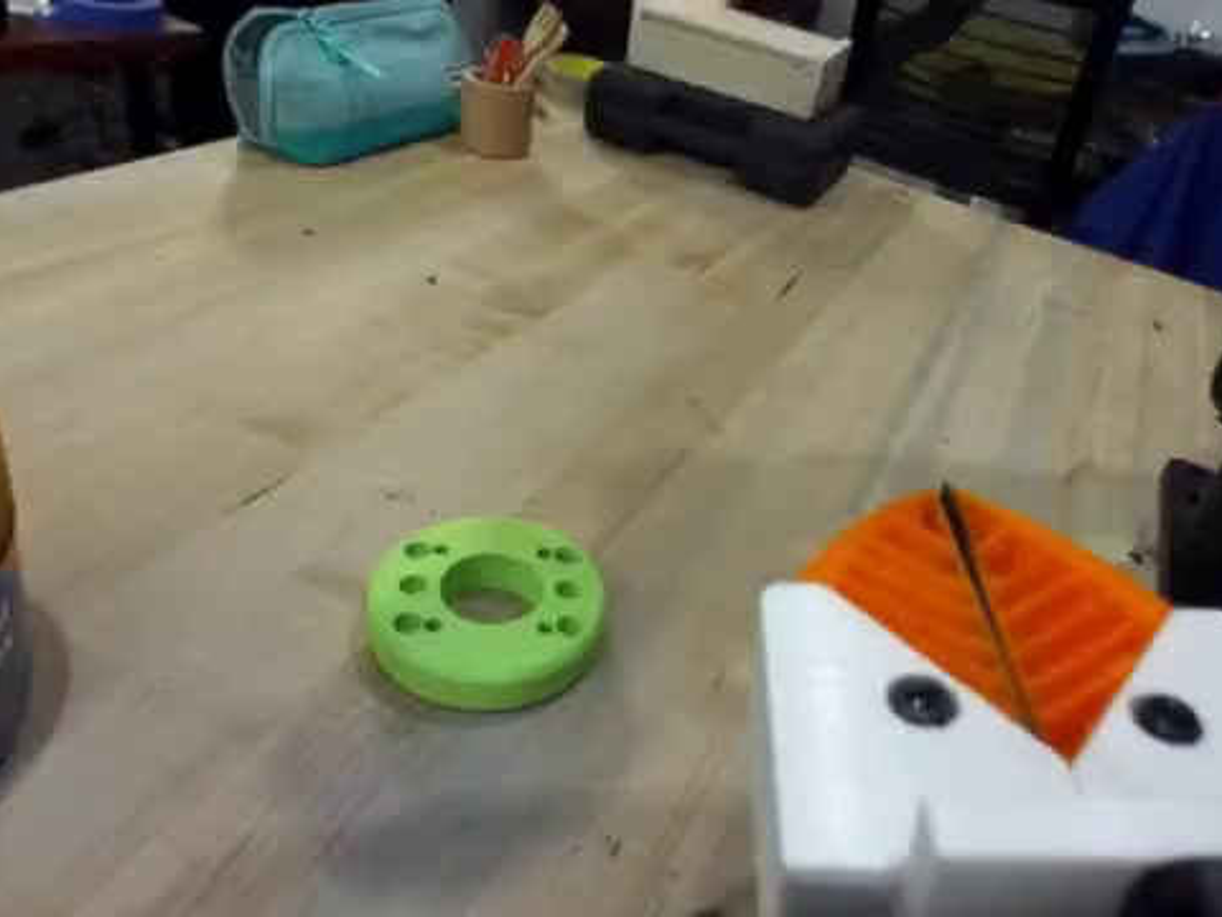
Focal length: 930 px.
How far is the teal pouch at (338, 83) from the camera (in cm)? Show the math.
Actual size: about 18.6 cm
Edges: (227, 92), (460, 74)
Apparent size = sqrt((460 - 227)^2 + (92 - 74)^2) = 234 px
Distance = focal length * actual size / apparent size = 930 * 18.6 / 234 = 73.9 cm
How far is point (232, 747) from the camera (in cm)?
29.8
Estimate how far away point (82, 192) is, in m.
0.576
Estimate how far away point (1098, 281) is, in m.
0.818
